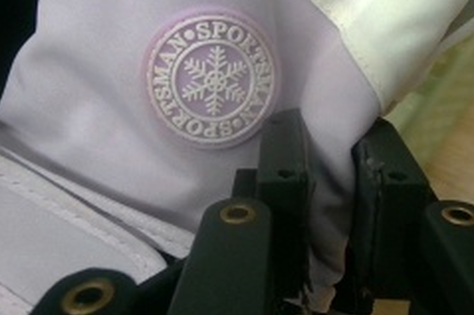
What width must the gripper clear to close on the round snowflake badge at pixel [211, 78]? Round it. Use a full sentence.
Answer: The round snowflake badge at pixel [211, 78] has a width of 0.03 m.
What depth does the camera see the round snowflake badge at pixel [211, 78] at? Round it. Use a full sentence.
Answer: The round snowflake badge at pixel [211, 78] has a depth from the camera of 0.09 m.
